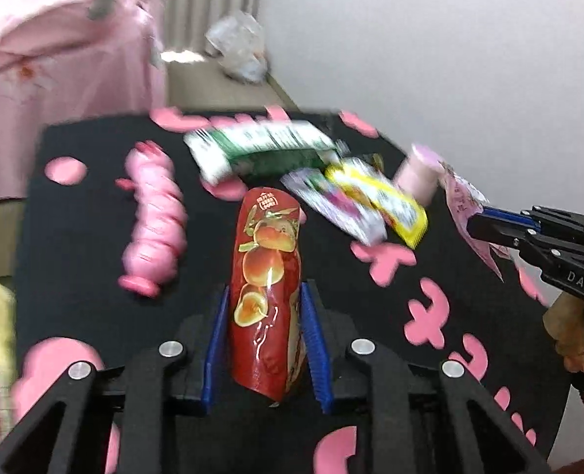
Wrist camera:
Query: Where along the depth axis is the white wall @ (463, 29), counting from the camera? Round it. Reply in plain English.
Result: The distance from the camera to the white wall @ (463, 29) is 21 inches.
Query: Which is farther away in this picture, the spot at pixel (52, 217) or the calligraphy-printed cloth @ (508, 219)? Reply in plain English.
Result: There isn't a calligraphy-printed cloth in this view.
